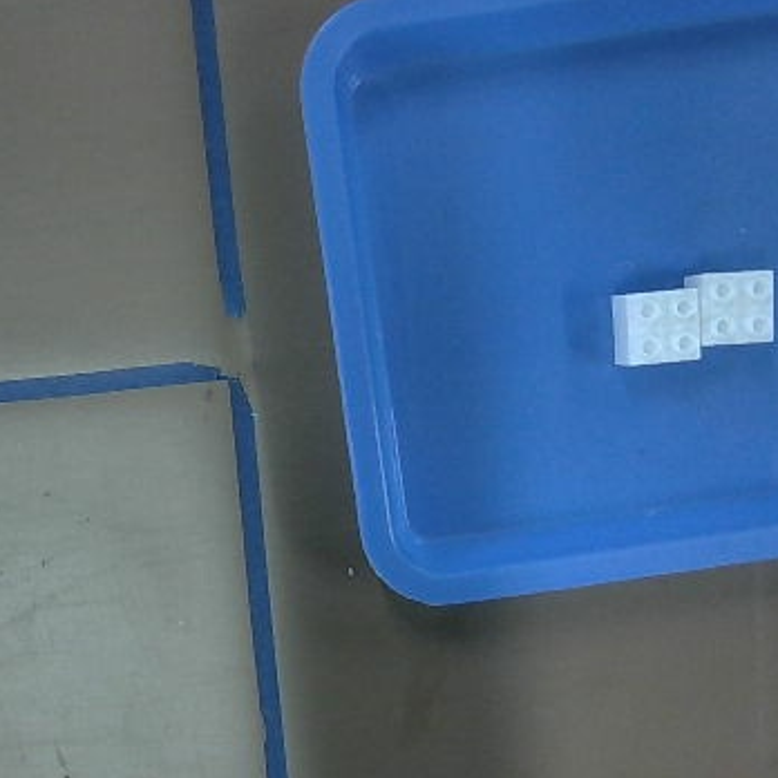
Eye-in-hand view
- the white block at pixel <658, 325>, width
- 3.5 cm.
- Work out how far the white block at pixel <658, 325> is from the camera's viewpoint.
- 46.2 cm.
